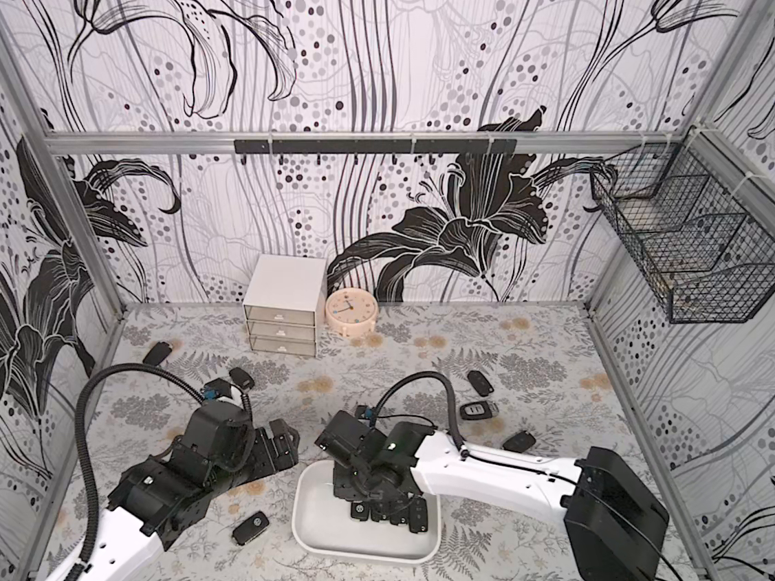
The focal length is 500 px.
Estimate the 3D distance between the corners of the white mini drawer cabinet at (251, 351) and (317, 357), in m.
0.155
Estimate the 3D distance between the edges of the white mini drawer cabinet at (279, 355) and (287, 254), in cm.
23.0
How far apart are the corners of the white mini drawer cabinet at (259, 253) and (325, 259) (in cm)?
15.2
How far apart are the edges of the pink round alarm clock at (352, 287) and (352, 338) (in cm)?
13.4
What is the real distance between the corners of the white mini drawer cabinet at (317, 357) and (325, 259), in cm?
22.1
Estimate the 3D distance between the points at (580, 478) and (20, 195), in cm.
97.6
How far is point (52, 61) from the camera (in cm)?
83.6
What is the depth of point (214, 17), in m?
0.793
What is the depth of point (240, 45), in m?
0.826
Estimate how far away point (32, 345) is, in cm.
93.3
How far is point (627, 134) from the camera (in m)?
0.951
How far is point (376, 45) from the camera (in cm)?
83.0
